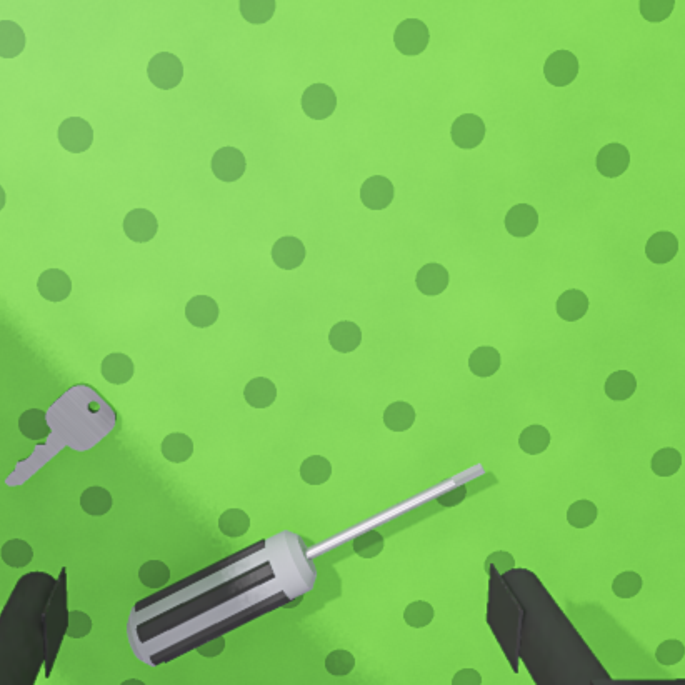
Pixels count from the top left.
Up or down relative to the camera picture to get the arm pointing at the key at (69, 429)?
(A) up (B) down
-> A
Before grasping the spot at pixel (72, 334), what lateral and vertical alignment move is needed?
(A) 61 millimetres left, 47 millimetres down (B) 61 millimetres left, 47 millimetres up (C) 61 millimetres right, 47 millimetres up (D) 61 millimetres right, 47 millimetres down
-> B
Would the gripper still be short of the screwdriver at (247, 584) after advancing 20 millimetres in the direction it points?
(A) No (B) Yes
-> B
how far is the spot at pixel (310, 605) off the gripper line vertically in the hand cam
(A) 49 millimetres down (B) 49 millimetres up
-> A
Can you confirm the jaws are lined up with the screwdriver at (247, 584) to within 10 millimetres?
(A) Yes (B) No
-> B
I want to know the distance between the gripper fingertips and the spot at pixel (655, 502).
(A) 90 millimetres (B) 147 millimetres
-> B
